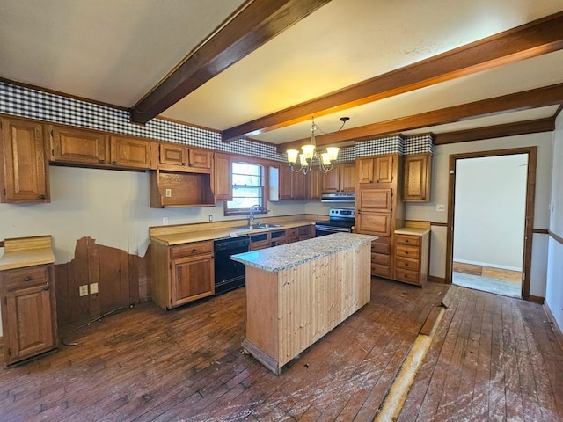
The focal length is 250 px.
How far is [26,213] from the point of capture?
8.36 feet

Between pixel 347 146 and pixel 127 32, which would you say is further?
pixel 347 146

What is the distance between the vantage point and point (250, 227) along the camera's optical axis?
4.41 meters

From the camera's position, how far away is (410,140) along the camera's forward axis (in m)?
4.29

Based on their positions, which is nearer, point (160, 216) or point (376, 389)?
point (376, 389)

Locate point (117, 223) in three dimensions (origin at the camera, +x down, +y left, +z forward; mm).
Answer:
(164, 2104, 3178)

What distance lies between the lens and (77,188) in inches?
113

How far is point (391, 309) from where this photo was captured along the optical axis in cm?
322

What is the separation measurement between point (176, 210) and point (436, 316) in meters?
3.81

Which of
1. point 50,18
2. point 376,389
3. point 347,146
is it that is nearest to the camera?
point 50,18

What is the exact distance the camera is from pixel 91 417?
1.66 meters

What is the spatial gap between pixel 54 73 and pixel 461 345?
4579mm

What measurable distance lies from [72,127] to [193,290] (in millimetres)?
2328

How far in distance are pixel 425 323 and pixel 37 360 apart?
3938 millimetres

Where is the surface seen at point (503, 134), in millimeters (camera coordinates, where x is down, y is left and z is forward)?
(-1142, -3295, 3676)

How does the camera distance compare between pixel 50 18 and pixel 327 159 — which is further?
pixel 327 159

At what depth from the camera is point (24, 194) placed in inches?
93.2

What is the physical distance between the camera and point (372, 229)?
443cm

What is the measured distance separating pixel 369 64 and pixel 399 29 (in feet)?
1.40

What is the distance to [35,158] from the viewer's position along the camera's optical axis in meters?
2.43

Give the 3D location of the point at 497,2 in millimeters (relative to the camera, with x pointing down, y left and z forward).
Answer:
(-1164, -1204, 1381)

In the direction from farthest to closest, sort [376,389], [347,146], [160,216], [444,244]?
[347,146] → [444,244] → [160,216] → [376,389]

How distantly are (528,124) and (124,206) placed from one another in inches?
222
